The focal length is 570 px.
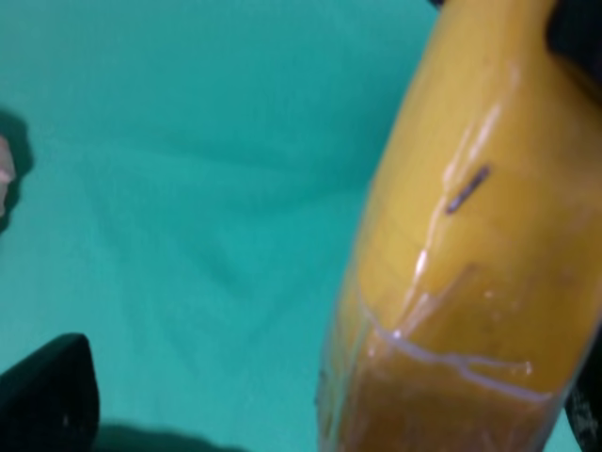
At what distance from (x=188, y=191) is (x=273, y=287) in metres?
0.074

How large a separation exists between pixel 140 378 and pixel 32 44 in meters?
0.205

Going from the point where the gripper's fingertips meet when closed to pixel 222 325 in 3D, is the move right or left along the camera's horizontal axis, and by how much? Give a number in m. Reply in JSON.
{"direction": "left", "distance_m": 0.051}

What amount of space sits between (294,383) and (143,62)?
205mm

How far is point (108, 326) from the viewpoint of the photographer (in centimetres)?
33.0

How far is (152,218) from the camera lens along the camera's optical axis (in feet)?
1.090

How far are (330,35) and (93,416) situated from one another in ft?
0.868

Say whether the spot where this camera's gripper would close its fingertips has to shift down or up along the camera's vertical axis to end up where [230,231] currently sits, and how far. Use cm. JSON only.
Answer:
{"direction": "up", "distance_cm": 2.9}

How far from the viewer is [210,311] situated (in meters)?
0.328

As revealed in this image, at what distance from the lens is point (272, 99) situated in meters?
0.331

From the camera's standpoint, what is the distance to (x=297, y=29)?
0.333m

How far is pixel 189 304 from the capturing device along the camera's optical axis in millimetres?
329

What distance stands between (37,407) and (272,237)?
0.756 ft

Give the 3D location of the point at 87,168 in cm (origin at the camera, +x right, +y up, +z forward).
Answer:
(-12.8, 3.6, 33.5)

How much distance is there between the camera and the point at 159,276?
331mm

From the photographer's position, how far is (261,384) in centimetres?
32.5

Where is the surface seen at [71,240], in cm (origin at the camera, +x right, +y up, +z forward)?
(-13.6, -0.6, 33.4)

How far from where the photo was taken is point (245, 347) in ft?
1.071

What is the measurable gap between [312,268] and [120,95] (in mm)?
151

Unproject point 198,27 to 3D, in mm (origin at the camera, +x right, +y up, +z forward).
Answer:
(-62, 118, 335)

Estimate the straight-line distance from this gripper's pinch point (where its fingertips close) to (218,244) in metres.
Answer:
0.214

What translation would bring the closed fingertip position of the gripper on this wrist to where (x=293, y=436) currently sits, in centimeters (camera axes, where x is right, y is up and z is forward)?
(-1.0, -8.6, 20.0)
